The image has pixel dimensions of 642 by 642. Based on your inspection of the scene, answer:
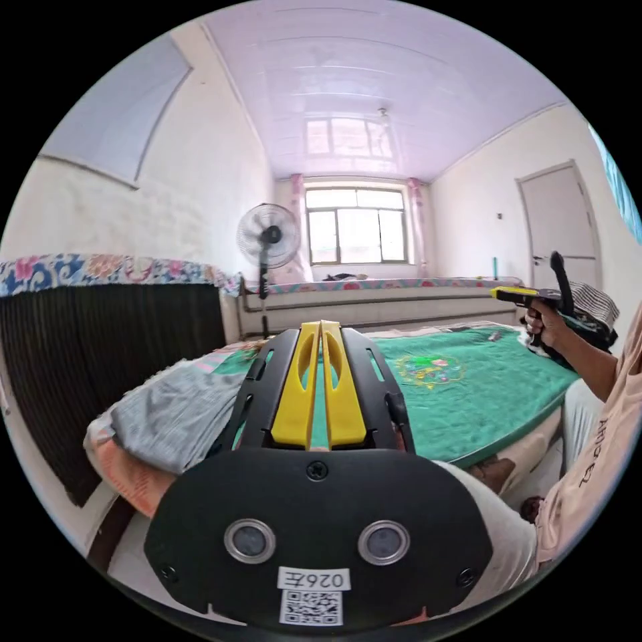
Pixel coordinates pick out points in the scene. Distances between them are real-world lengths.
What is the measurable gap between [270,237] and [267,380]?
1.48 meters

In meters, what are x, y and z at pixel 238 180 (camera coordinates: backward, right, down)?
(-1.754, -1.037, -1.770)

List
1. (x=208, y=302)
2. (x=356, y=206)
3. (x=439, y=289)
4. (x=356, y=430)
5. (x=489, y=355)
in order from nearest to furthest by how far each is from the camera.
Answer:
1. (x=356, y=430)
2. (x=489, y=355)
3. (x=208, y=302)
4. (x=439, y=289)
5. (x=356, y=206)

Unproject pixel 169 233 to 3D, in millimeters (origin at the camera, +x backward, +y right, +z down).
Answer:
(-895, -1005, -604)

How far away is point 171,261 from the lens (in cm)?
83.3

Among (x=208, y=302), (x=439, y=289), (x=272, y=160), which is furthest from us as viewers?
(x=272, y=160)

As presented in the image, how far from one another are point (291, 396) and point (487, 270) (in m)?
3.64

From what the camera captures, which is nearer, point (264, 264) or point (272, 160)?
point (264, 264)

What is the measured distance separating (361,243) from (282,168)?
7.620 feet

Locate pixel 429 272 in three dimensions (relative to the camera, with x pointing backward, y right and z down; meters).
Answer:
(-3.736, 2.350, -1.186)

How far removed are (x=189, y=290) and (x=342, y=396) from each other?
1.27 meters

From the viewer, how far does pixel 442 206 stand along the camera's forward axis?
10.171 feet

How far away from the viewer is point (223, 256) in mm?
1601

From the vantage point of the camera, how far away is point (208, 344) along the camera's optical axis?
1.16 meters

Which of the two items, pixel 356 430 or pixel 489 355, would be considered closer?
pixel 356 430

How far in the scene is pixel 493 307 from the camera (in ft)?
6.26

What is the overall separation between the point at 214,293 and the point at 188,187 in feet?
2.94

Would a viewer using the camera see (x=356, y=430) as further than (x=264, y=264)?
No

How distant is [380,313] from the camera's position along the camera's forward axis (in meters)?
1.91

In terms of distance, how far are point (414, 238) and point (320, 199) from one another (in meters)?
2.21

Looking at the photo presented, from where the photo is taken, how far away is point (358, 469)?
0.05m

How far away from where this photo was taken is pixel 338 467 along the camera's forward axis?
4.7 cm

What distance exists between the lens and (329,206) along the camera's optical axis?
361.4 centimetres
